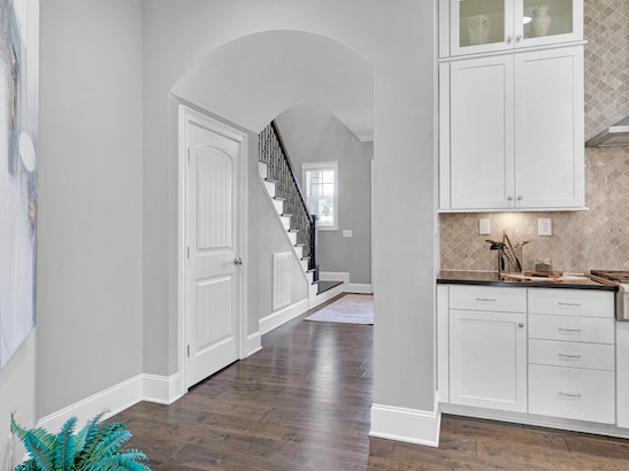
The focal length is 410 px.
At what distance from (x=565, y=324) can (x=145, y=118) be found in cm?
318

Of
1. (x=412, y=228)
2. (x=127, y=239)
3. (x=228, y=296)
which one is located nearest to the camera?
(x=412, y=228)

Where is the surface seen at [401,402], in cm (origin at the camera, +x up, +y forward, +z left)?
(-100, 248, -52)

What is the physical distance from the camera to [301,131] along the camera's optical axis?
8313 millimetres

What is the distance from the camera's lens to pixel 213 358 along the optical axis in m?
3.56

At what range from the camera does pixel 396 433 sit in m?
2.47

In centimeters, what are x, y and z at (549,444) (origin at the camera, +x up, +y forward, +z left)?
(-120, 237, -135)

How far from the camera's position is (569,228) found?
3013 millimetres

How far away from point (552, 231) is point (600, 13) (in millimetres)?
1595

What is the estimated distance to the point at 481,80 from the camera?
9.17 feet

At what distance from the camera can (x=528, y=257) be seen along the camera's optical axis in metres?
3.10

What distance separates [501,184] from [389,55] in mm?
1138

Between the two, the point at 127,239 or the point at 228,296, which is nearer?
the point at 127,239

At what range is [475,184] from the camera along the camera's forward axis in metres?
2.83

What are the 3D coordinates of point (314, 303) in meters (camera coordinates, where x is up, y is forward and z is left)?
(-1.08, 6.57, 0.00)

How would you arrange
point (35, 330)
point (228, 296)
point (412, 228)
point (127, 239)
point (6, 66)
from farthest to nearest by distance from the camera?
1. point (228, 296)
2. point (127, 239)
3. point (412, 228)
4. point (35, 330)
5. point (6, 66)

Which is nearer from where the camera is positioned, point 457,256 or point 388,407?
point 388,407

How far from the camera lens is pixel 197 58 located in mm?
2989

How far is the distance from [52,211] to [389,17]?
2295 millimetres

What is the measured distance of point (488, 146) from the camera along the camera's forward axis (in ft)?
9.19

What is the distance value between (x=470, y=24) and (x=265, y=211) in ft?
9.71

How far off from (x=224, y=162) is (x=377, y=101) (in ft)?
5.49

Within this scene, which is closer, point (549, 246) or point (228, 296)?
point (549, 246)
